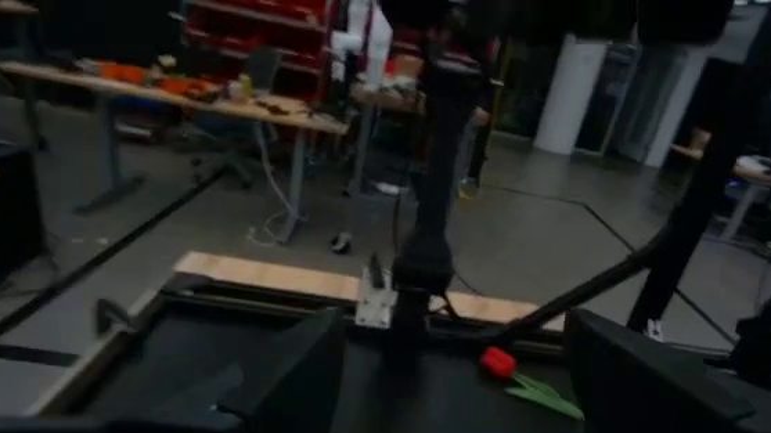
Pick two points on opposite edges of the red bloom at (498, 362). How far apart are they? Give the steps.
True size ~ 4.9 cm
Endpoints: (483, 355), (514, 370)
Size in pixels = sqrt((514 - 483)**2 + (370 - 355)**2) = 34 px
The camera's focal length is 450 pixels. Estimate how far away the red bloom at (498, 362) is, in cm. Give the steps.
Distance from the camera = focal length * true size / size in pixels = 450 * 4.9 / 34 = 64.9 cm
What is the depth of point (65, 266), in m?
2.170
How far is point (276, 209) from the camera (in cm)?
326.0
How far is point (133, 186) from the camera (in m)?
3.178
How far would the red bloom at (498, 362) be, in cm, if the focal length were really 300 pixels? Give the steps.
Distance from the camera = focal length * true size / size in pixels = 300 * 4.9 / 34 = 43.2 cm
